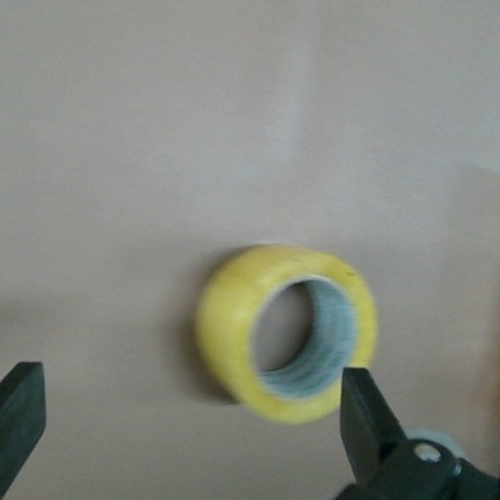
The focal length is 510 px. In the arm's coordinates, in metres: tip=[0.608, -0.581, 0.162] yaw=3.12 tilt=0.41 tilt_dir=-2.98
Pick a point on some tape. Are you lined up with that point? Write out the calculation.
Tape: at (235, 335)
Where the gripper would land: (107, 300)
Offset right in the image ≈ 0.065 m
Offset up in the image ≈ -0.017 m
Image right, in the arm's axes = (cos(yaw), sin(yaw)) = (cos(3.12), sin(3.12)) = (-1.000, 0.022)
Image up, in the arm's axes = (-sin(yaw), cos(yaw)) = (-0.022, -1.000)
Move = offset right × image right + offset up × image up = 0.065 × (-1.000, 0.022) + (-0.017) × (-0.022, -1.000) = (-0.065, 0.018) m
Goal = tip + move = (0.608, -0.581) + (-0.065, 0.018) = (0.543, -0.563) m
Length of the move = √((-0.065)² + 0.018²) = 0.067 m
Lined up (within 0.02 m)? 0.067 ≥ 0.02, so no
